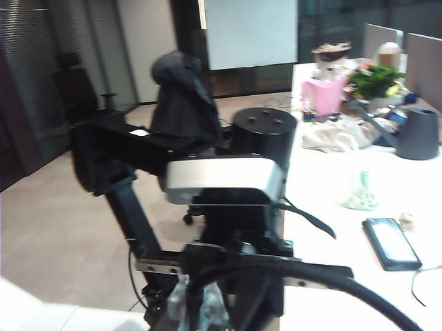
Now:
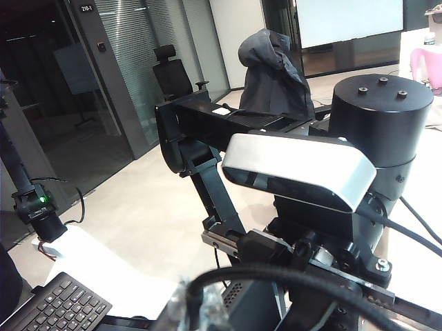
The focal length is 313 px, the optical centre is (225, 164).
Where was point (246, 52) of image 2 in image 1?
[159, 71]
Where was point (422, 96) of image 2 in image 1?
moved
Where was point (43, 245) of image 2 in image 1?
out of view
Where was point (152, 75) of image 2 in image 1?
[51, 83]
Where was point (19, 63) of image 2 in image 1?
out of view
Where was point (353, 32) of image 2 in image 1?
[256, 60]
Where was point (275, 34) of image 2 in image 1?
[187, 56]
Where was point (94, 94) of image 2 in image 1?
out of view
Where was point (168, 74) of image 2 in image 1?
[70, 83]
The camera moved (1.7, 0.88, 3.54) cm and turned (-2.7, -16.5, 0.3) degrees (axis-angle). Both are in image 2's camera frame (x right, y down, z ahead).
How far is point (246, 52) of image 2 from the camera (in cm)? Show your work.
Match in image 1: (159, 71)
Lens distortion: small
Without the rotation = (159, 71) rotated by (2.7, 16.5, -0.3) degrees = (249, 57)
Parallax in y = 57 - 52 = 5 px, too small to triangulate
Depth ~ 152.2 cm
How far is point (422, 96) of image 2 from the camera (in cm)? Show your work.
Match in image 1: it moved, so can't triangulate
Depth ~ 20.7 cm
